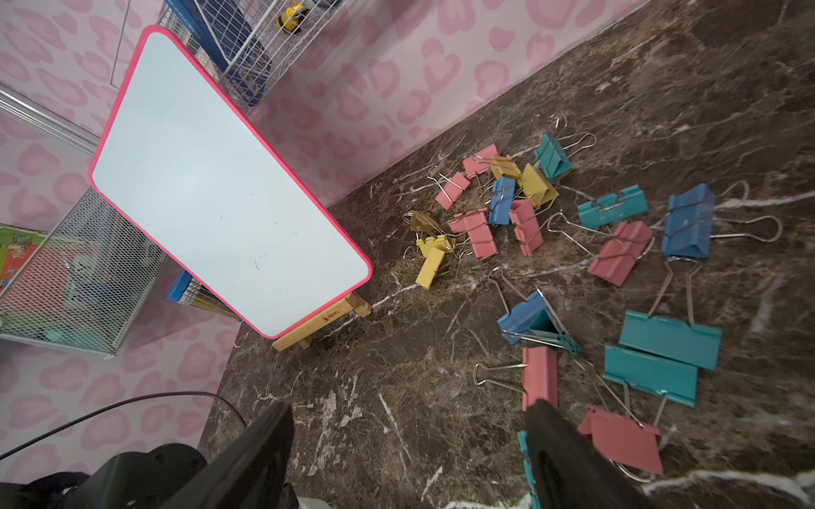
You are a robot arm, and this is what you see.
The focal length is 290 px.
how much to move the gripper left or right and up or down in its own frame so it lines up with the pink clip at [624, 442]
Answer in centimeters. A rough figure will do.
14 centimeters to the right, 10 centimeters down
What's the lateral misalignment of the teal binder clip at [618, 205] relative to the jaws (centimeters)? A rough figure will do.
19 centimeters to the right
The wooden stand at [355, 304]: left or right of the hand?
Left
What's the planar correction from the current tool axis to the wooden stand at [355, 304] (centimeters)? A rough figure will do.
7 centimeters to the left, 16 centimeters down
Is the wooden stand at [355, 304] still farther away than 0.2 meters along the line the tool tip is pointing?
Yes
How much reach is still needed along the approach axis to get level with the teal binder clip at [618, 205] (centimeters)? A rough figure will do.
Roughly 19 centimeters
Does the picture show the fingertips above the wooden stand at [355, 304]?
No
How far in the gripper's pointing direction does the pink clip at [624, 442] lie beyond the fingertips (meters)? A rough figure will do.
Roughly 0.05 meters
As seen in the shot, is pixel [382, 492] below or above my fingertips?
Below
